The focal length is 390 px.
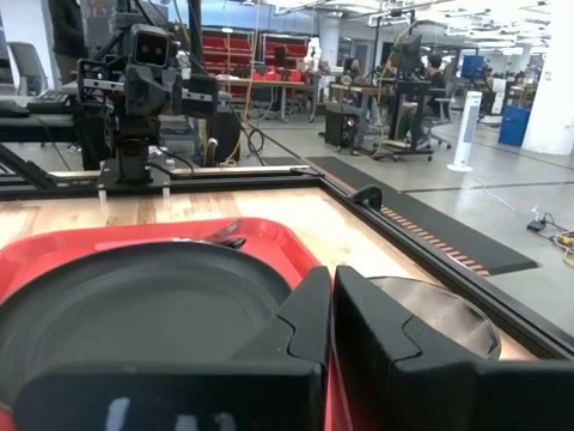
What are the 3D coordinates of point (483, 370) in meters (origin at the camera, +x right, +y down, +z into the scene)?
(0.018, 0.014, 0.035)

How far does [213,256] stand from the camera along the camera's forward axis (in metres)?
0.406

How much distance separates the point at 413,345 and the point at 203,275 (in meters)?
0.351

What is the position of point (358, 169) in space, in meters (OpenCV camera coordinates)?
(0.773, -0.499, 4.223)

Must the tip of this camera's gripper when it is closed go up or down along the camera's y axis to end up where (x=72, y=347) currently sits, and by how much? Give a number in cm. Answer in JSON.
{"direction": "down", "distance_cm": 8.5}

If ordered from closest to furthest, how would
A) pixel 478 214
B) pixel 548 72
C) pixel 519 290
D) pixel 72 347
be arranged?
pixel 72 347, pixel 519 290, pixel 478 214, pixel 548 72

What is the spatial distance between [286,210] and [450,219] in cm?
264.9

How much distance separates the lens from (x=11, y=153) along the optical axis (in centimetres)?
62.4

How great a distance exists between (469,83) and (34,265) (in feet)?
18.724

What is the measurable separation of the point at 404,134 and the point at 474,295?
4707 mm

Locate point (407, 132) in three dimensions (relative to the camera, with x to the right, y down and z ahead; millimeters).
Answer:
(1499, -1035, 4830)

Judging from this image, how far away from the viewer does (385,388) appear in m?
0.062

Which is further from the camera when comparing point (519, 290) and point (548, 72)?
point (548, 72)

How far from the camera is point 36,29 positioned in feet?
14.961

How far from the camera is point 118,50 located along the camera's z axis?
1.848ft

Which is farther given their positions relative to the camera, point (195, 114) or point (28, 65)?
point (28, 65)

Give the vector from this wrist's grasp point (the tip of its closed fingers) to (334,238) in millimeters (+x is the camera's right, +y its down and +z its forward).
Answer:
(58, 15, 463)

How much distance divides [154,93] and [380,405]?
50.0cm

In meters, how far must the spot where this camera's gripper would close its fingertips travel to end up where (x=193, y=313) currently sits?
0.277

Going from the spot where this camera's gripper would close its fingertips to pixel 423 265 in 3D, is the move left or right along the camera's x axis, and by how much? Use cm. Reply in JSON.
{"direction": "right", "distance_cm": 16.7}

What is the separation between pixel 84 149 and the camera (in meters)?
1.056

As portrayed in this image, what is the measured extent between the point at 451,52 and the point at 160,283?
5.770m

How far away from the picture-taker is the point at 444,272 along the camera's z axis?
473 millimetres

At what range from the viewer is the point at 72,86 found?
3.302 ft

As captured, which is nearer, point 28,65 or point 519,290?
point 519,290

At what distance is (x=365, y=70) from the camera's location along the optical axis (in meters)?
5.253

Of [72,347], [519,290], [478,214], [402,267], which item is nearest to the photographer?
[72,347]
